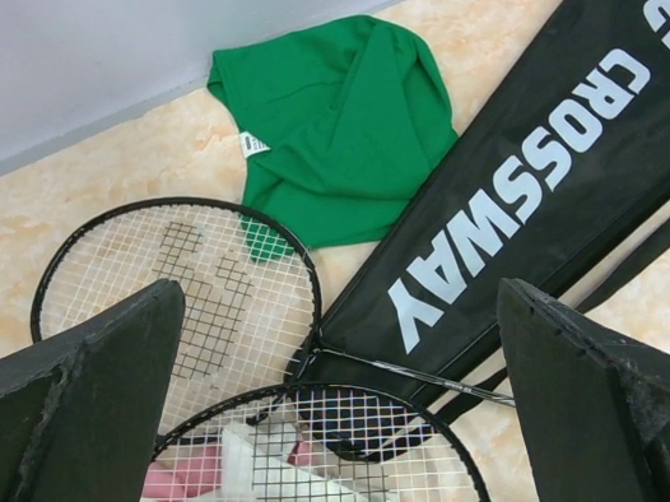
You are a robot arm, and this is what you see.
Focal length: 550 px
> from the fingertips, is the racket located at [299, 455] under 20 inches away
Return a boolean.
true
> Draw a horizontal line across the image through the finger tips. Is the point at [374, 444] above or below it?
below
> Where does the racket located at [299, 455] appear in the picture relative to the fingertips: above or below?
below
